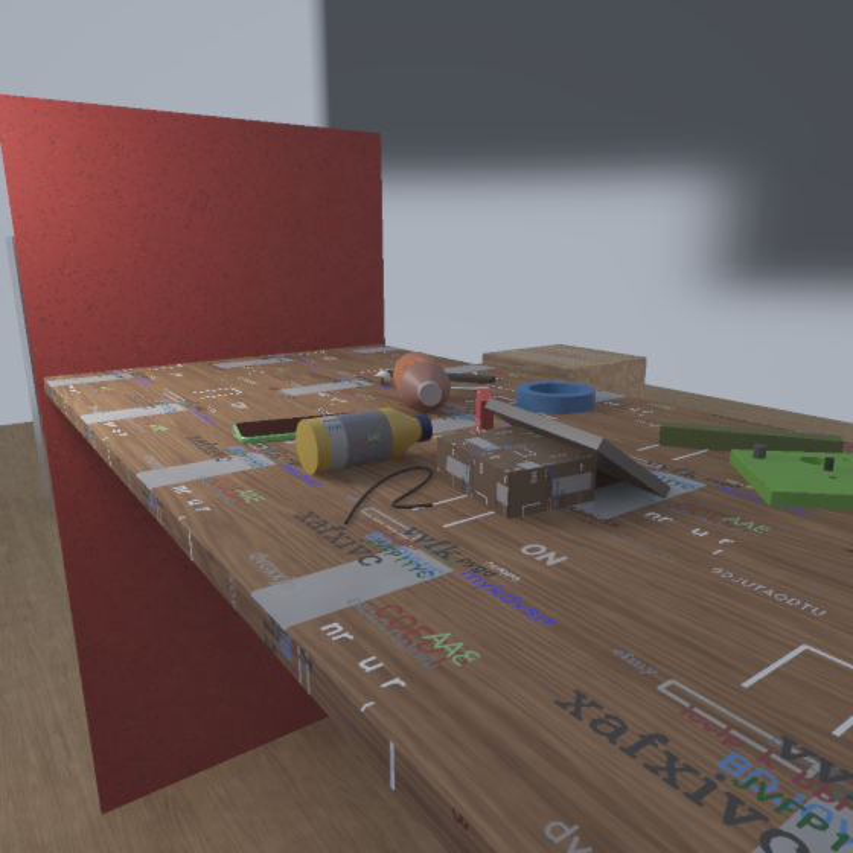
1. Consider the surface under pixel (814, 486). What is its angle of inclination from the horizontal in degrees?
approximately 1°
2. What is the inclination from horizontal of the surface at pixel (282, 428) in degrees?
approximately 2°
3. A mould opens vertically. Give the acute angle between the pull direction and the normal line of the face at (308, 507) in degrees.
approximately 0°
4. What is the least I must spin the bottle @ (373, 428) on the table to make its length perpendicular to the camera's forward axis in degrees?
approximately 32°
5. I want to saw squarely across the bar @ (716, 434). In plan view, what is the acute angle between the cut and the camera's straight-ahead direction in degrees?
approximately 21°
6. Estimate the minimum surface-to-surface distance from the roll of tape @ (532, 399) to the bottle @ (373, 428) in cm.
approximately 23.3 cm
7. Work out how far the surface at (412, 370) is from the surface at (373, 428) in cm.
approximately 24.0 cm
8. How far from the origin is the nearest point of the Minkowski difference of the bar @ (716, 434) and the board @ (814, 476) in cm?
approximately 1.4 cm
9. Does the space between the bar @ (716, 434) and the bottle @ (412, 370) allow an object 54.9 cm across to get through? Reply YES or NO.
NO
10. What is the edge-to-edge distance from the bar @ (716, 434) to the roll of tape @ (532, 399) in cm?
approximately 15.0 cm
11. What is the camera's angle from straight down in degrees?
approximately 75°
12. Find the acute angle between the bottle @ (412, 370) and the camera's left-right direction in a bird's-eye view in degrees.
approximately 82°
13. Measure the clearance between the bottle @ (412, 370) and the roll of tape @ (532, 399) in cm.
approximately 9.9 cm
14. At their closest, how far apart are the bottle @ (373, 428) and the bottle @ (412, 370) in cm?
approximately 12.5 cm
